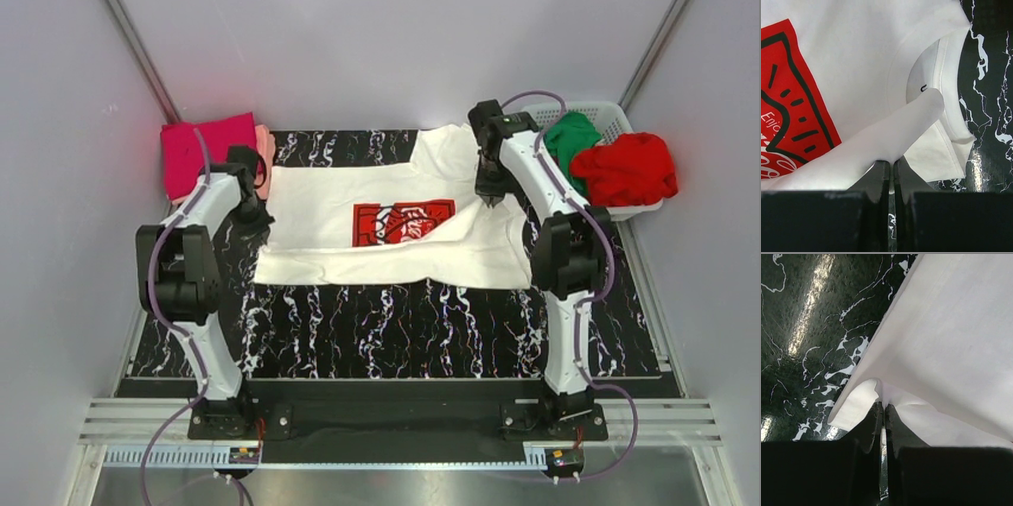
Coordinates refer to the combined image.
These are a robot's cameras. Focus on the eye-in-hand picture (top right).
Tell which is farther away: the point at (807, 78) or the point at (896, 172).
the point at (807, 78)
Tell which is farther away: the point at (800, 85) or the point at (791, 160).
the point at (791, 160)
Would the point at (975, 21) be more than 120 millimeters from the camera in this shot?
yes
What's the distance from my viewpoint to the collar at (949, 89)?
approx. 246 millimeters
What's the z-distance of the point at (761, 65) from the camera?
approx. 218 millimeters
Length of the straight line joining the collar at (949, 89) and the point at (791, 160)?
approx. 224 millimeters
